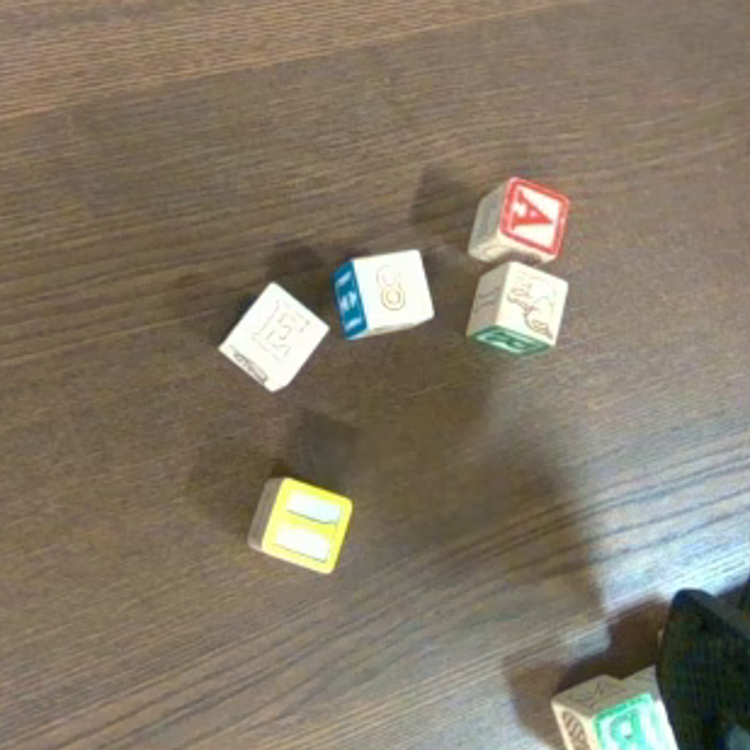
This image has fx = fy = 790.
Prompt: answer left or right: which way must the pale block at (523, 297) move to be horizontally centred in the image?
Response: left

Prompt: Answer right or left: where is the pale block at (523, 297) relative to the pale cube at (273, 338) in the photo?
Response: right

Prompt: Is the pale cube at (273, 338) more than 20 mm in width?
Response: yes

